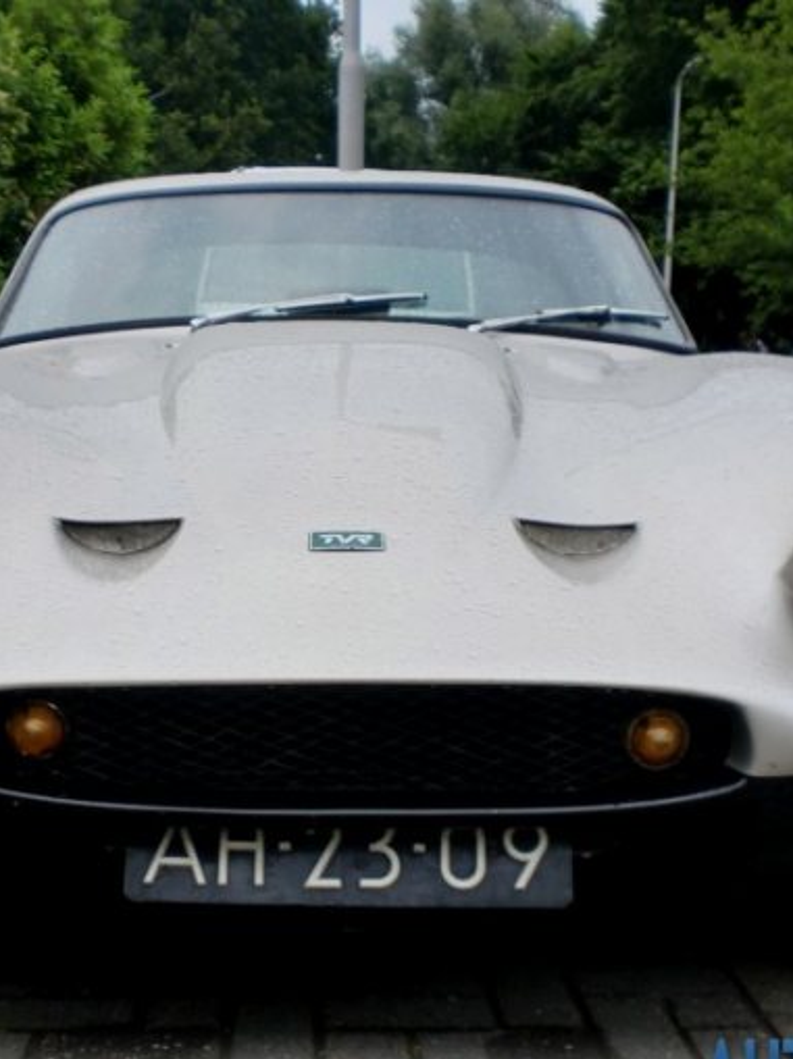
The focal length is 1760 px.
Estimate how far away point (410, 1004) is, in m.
2.760
